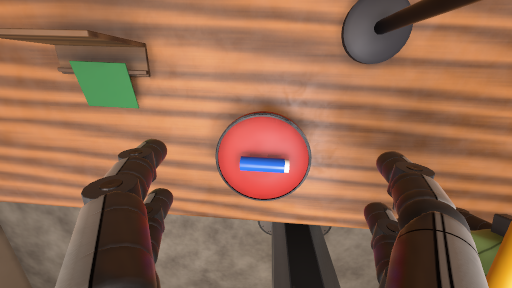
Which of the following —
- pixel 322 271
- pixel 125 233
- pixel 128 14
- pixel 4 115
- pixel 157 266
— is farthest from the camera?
pixel 157 266

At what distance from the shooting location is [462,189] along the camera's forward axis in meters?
0.431

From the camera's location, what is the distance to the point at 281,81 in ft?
1.254

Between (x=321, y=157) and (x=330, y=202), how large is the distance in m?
0.118

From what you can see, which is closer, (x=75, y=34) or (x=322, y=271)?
(x=75, y=34)

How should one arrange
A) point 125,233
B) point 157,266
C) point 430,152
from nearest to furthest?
point 125,233
point 430,152
point 157,266

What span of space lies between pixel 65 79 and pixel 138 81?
0.156m

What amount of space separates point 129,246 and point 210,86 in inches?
14.82

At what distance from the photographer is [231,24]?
355mm

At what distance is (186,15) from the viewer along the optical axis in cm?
35.5

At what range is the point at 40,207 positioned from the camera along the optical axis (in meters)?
1.659

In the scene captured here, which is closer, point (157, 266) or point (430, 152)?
point (430, 152)

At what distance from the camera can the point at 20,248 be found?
184.6 centimetres

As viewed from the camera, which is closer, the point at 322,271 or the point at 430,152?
the point at 430,152

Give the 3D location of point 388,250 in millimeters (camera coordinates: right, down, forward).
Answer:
(64, 52, 97)

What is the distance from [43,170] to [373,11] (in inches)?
30.78

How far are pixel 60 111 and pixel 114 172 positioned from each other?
1.687 feet

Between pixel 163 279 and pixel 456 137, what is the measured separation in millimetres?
2307

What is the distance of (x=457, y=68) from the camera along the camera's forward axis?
35.4cm

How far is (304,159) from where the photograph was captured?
367 millimetres

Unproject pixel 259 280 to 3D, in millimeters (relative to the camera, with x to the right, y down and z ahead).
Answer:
(31, 1211, 1769)

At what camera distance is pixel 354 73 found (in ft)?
1.209

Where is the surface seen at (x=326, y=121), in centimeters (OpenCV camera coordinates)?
(14.2, -4.5, 40.2)
